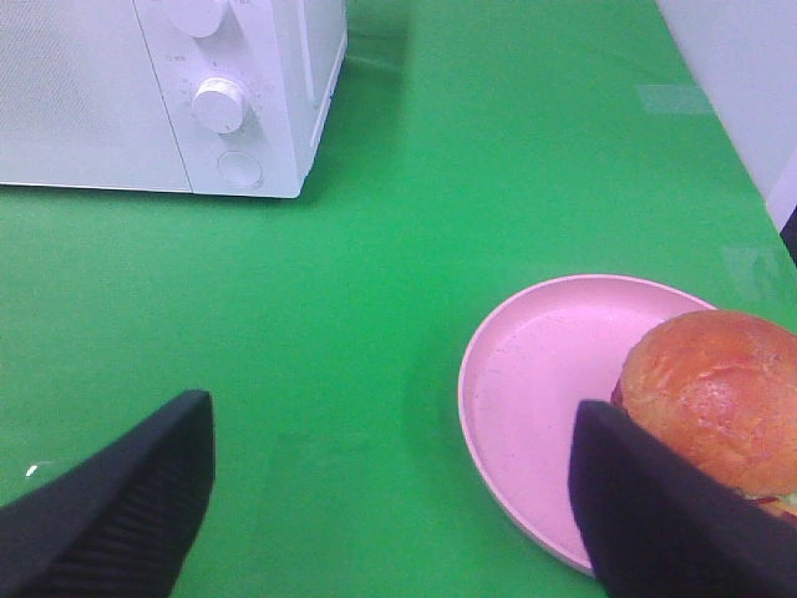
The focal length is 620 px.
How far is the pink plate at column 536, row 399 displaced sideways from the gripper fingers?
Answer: About 9.4 cm right.
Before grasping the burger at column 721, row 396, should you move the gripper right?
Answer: Yes
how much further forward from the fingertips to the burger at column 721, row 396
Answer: Around 14.9 cm forward.
